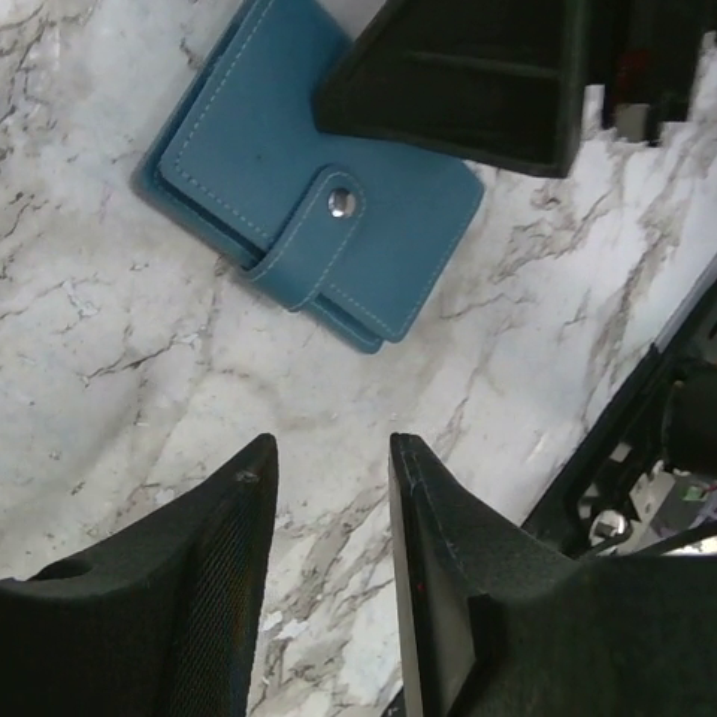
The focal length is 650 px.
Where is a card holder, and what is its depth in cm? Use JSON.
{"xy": [338, 212], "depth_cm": 20.8}
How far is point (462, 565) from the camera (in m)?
0.073
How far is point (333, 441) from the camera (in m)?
0.240
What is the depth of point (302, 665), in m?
0.248
